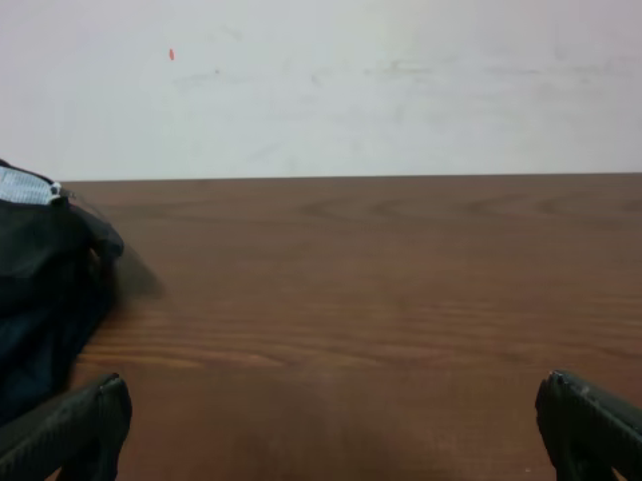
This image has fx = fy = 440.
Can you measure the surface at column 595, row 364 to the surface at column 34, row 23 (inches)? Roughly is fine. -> 27
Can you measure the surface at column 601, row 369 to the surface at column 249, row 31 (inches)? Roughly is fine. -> 20
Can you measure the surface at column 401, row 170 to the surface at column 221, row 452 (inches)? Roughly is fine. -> 18
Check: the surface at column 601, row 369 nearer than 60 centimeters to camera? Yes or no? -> Yes
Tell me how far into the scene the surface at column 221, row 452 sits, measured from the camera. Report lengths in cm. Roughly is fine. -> 26
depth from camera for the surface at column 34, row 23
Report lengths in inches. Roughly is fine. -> 21
